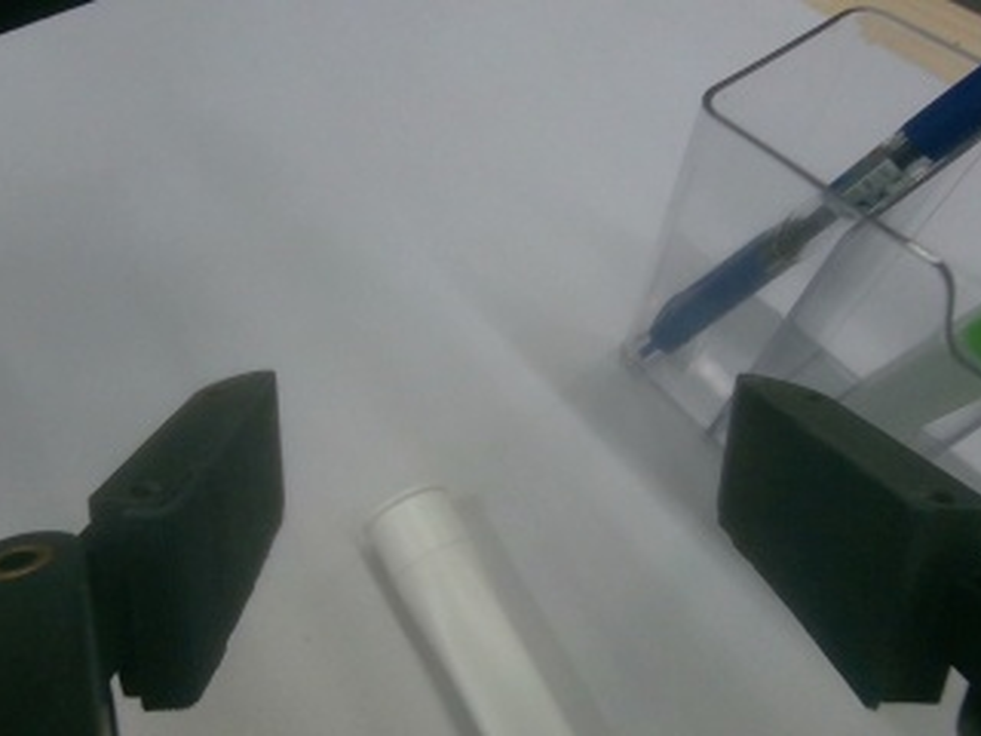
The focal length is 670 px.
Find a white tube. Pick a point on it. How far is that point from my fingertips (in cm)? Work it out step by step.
Where the fingertips would meet: pixel (493, 407), depth ≈ 11.2 cm
White tube: pixel (421, 544), depth ≈ 17.5 cm
Forward = object depth - fingertip depth = 17.5 - 11.2 = 6.3 cm
Right of the fingertips ≈ -1.4 cm
Down from the fingertips ≈ 4.0 cm
Straight-line distance = √(forward² + right² + down²) = √(6.3² + (-1.4)² + 4.0²) = 7.6 cm
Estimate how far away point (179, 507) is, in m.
0.07
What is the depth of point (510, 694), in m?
0.16
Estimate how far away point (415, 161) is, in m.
0.28
